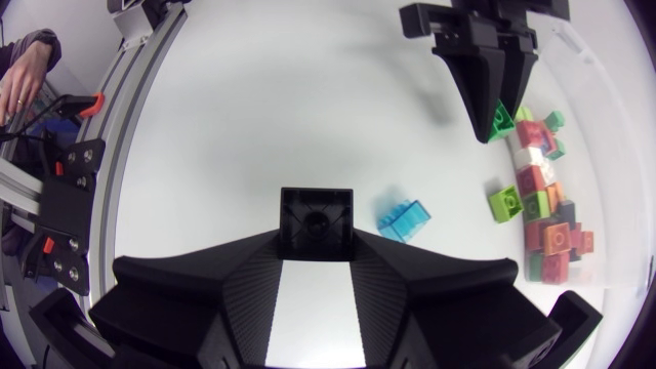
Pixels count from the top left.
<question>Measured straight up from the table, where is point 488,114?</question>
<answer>Roughly 8.9 cm</answer>
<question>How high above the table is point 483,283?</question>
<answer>Roughly 14.9 cm</answer>
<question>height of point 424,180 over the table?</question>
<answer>Roughly 0.0 cm</answer>
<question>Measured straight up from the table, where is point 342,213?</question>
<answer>Roughly 9.7 cm</answer>
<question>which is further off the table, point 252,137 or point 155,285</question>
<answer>Point 155,285</answer>
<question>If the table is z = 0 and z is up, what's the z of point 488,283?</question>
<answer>Roughly 14.9 cm</answer>
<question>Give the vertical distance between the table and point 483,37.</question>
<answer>Roughly 13.2 cm</answer>
